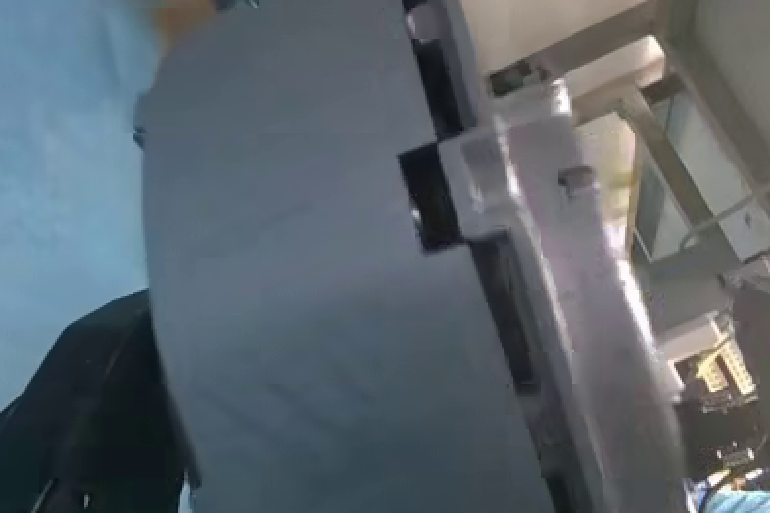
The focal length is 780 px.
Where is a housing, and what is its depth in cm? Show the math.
Pixel: (347, 406)
Edge pixels: (172, 395), (637, 291)
Span in pixels = sqrt((637 - 172)^2 + (395 - 291)^2) = 476 px
True span ≈ 4.2 cm
Distance from the camera = focal length * true span / span in pixels = 780 * 4.2 / 476 = 6.9 cm
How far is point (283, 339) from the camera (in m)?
0.065
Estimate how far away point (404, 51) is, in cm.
7.1
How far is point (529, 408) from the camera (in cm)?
6.6
